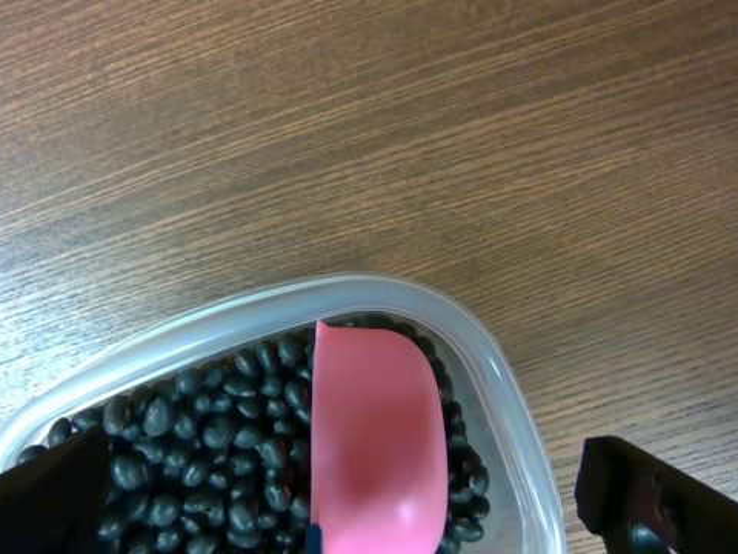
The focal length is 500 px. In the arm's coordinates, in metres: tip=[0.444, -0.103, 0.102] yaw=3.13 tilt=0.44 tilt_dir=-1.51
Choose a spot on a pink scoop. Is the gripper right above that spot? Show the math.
Pink scoop: at (378, 431)
Where the gripper would land: (357, 409)
Error right in the picture ≈ 0.006 m
Error up in the picture ≈ -0.006 m
Picture right, in the arm's axes = (cos(yaw), sin(yaw)) = (cos(3.13), sin(3.13)) = (-1.000, 0.012)
Picture up, in the arm's axes = (-sin(yaw), cos(yaw)) = (-0.012, -1.000)
Move = error right × picture right + error up × picture up = 0.006 × (-1.000, 0.012) + (-0.006) × (-0.012, -1.000) = (-0.006, 0.006) m
New position = tip + move = (0.444, -0.103) + (-0.006, 0.006) = (0.438, -0.097) m
Length of the move = √((-0.006)² + 0.006²) = 0.008 m
Lined up (within 0.02 m)? 0.008 < 0.02, so yes
